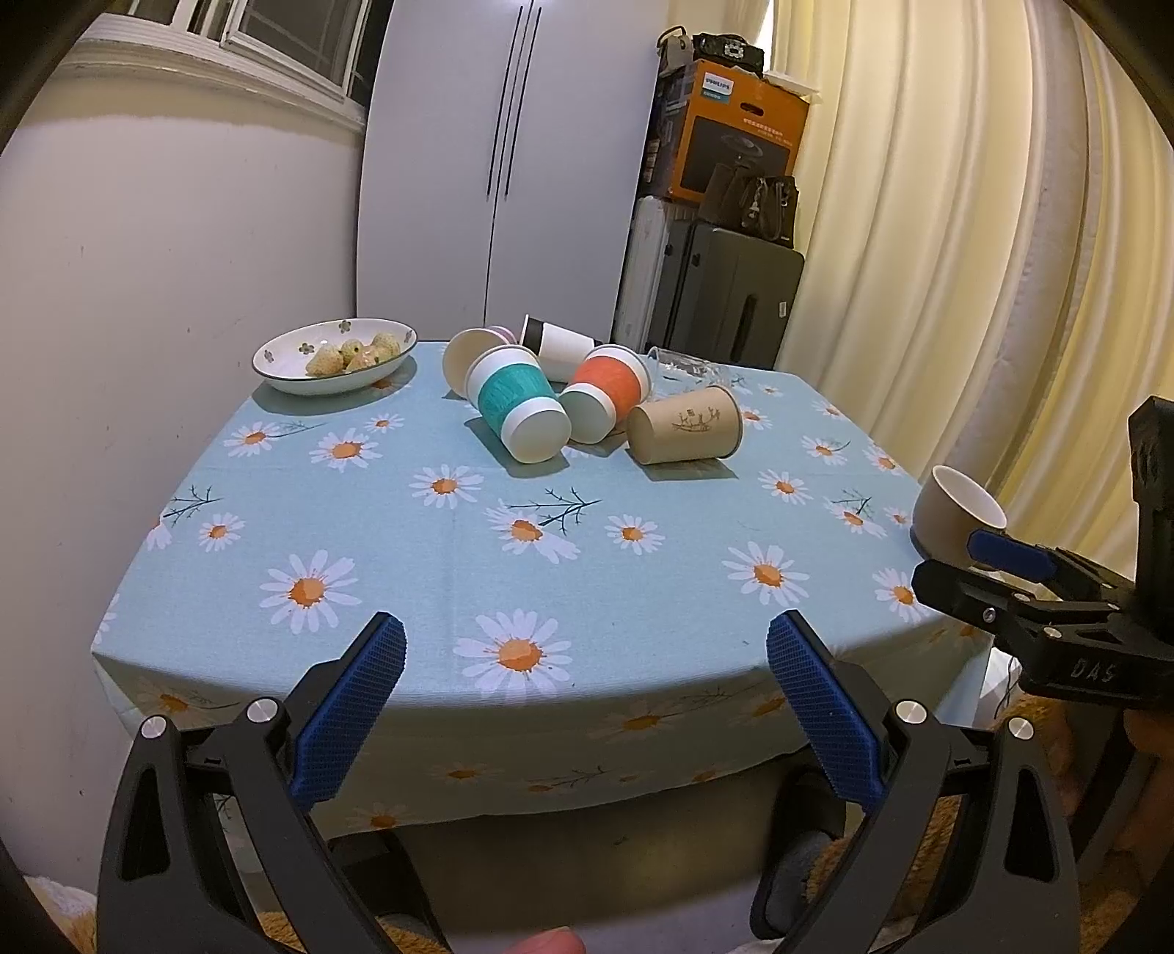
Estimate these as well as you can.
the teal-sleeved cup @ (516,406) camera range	34.6 centimeters.
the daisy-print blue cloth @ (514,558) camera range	28.4 centimeters.
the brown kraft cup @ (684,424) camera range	37.1 centimeters.
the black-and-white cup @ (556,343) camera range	47.1 centimeters.
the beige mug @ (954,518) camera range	31.0 centimeters.
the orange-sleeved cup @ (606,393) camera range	38.9 centimeters.
